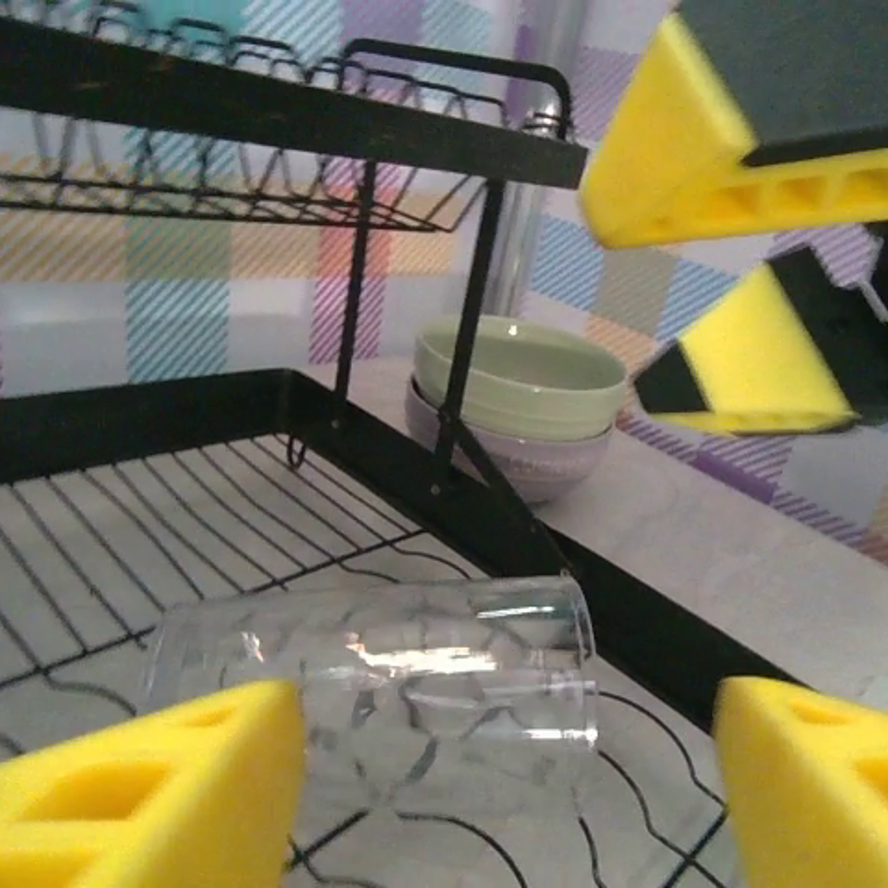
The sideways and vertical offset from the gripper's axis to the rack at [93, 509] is 216 millimeters left and 124 millimeters down.
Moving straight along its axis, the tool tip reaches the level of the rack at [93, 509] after 259 millimeters.
